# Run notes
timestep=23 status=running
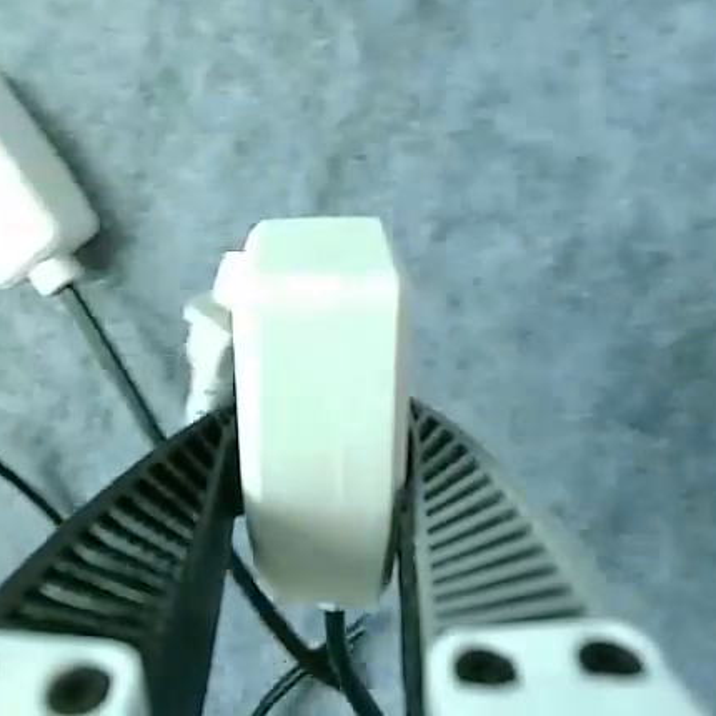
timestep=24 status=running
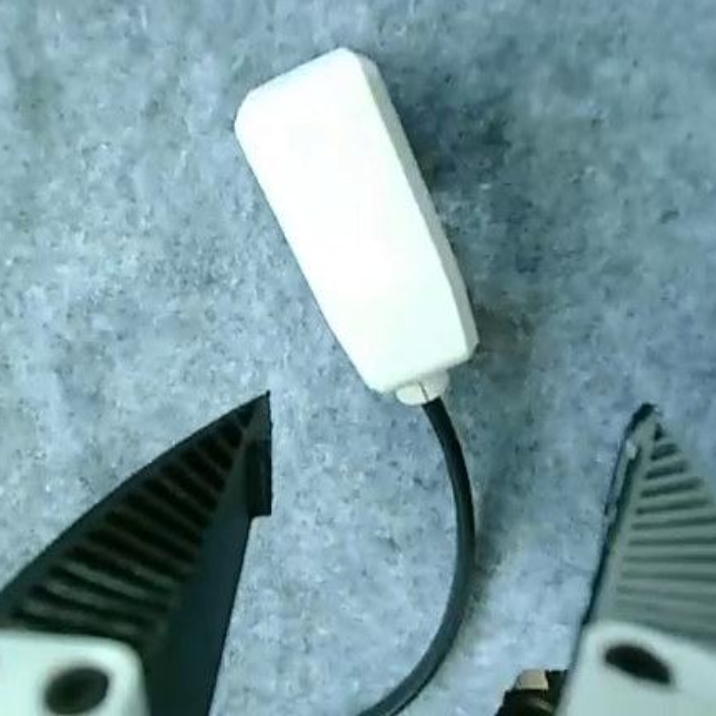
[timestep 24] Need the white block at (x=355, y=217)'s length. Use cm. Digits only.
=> 5.6
